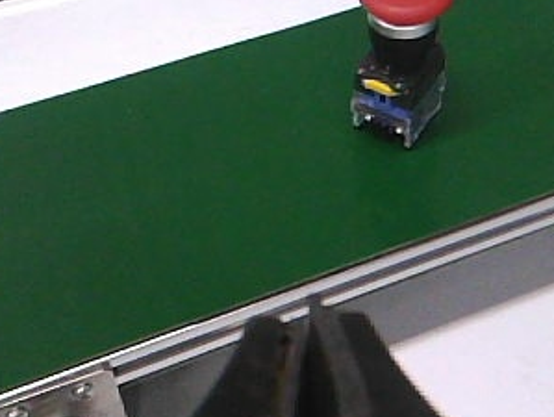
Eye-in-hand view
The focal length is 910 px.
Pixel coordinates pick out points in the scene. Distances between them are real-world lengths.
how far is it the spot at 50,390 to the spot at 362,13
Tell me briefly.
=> 241 mm or so.
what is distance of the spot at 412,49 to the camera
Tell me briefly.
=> Around 352 mm.
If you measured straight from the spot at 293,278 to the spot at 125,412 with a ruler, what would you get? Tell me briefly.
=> About 96 mm apart.
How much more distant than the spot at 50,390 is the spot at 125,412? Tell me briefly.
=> 52 mm farther.
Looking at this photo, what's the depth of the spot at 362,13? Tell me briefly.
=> The depth is 460 mm.
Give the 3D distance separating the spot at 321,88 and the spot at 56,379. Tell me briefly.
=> It comes to 180 mm.
